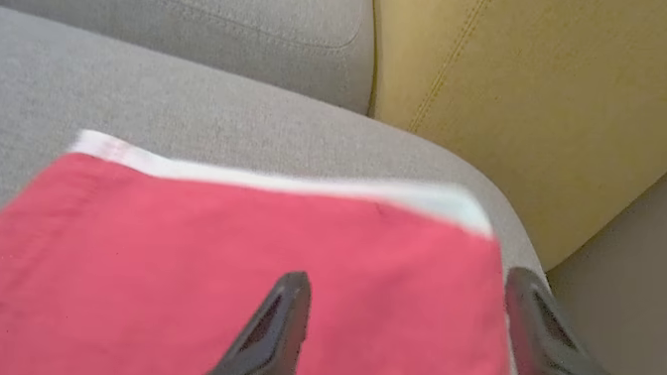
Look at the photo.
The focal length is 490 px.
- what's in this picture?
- A red cloth with a white edge lies on a grey upholstered seat next to a yellow panel, with two dark gripper fingers at the bottom.
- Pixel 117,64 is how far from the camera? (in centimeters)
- 31.5 cm
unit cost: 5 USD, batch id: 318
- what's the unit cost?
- The unit cost is 5 USD.
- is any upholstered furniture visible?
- yes, there is
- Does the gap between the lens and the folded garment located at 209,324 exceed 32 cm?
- no
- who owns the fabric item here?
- can't tell from the photo
